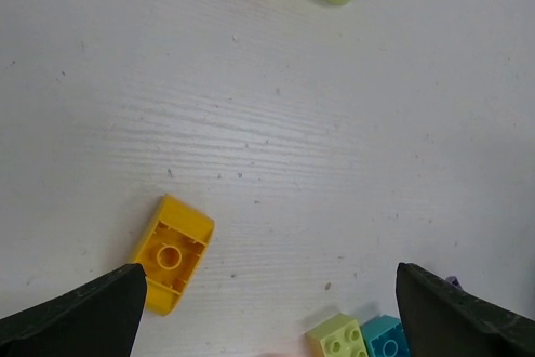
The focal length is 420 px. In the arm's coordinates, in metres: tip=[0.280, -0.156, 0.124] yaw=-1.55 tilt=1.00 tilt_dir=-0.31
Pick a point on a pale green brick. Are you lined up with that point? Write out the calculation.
Pale green brick: at (337, 345)
Going straight down, the gripper lands at: (197, 261)
Offset right in the picture: about 0.095 m
Offset up in the picture: about -0.059 m
Picture right, in the arm's axes = (cos(yaw), sin(yaw)) = (cos(-1.55), sin(-1.55)) = (0.021, -1.000)
Picture up, in the arm's axes = (-sin(yaw), cos(yaw)) = (1.000, 0.021)
Move = offset right * picture right + offset up * picture up = 0.095 * (0.021, -1.000) + (-0.059) * (1.000, 0.021) = (-0.057, -0.096) m
Target = tip + move = (0.280, -0.156) + (-0.057, -0.096) = (0.223, -0.252) m
Length of the move = sqrt((-0.057)^2 + (-0.096)^2) = 0.112 m
Lined up (within 0.02 m)? 0.112 >= 0.02, so no
